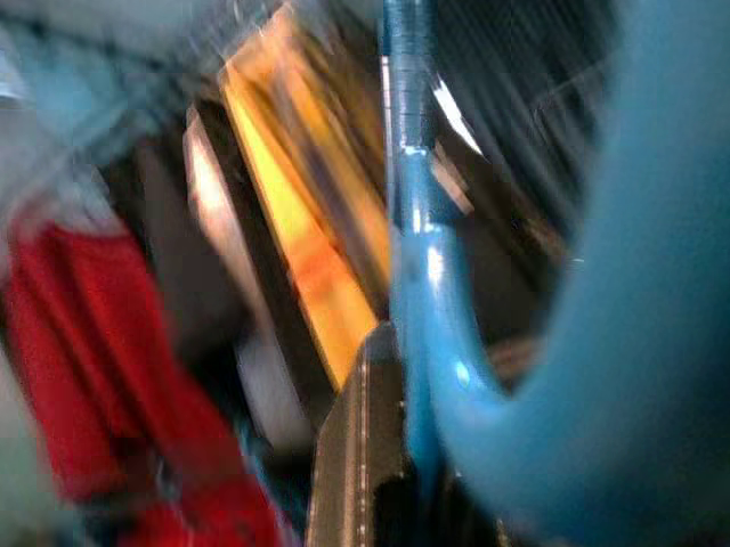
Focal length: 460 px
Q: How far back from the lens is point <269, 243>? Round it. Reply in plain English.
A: Around 15 inches.
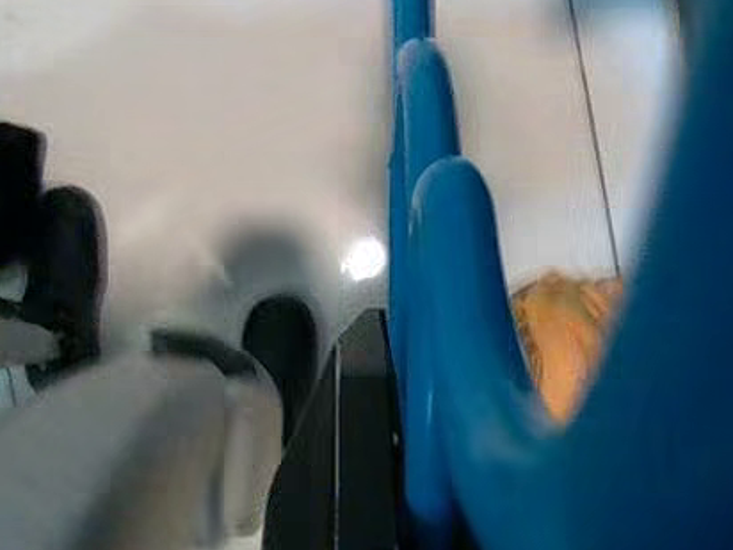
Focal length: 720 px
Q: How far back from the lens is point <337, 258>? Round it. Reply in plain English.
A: Around 25 inches.
